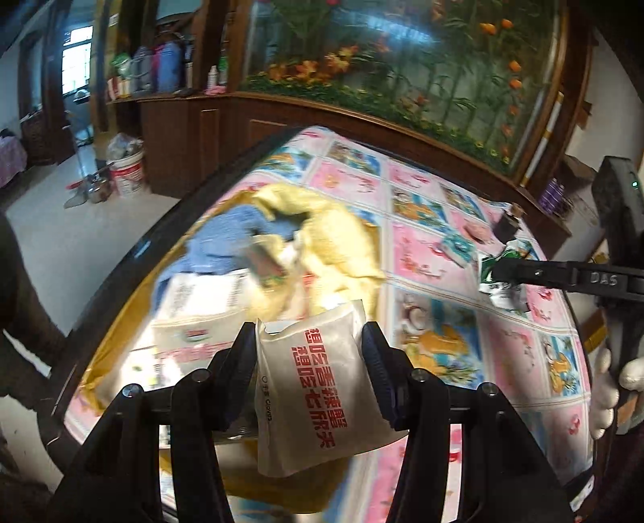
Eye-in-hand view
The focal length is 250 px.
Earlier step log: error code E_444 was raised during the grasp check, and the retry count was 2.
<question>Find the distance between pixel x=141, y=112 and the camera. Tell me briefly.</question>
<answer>Looks like 109.3 centimetres.</answer>
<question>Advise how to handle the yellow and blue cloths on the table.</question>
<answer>Pinch a fold and lift gently.</answer>
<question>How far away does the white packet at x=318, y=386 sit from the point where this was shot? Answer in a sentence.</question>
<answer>It's 10.2 centimetres away.</answer>
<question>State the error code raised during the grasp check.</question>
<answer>The error code was E_444.</answer>
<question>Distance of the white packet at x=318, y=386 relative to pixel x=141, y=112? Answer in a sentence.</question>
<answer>I'd say 178.9 centimetres.</answer>
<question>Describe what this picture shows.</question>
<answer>A black gripper holds a white packet with red writing over a table with a colourful patterned cover, where cloths and other packets lie in front of a large tank-like display with plants and orange flowers.</answer>
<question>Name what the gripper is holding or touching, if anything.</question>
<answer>A white packet with red writing.</answer>
